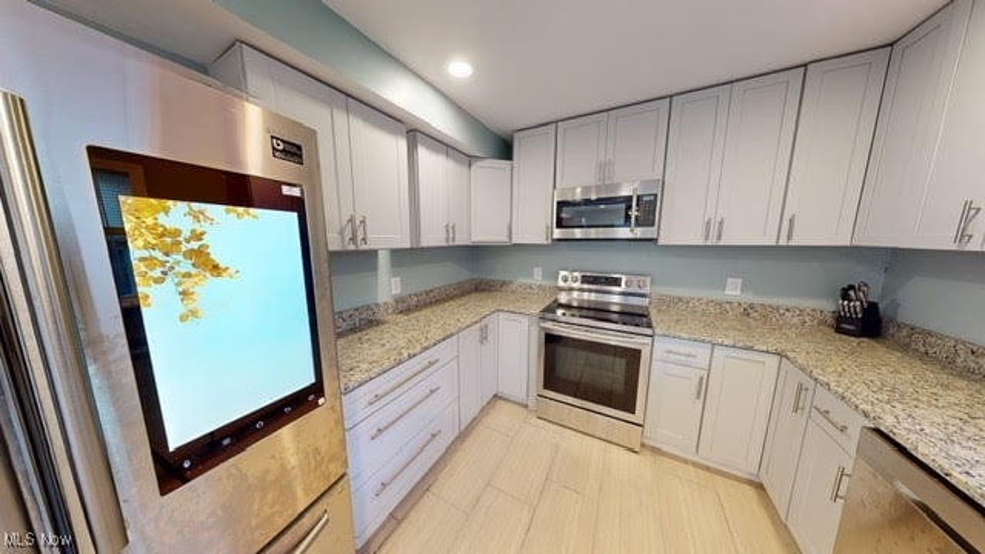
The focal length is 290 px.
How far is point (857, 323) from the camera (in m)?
1.67
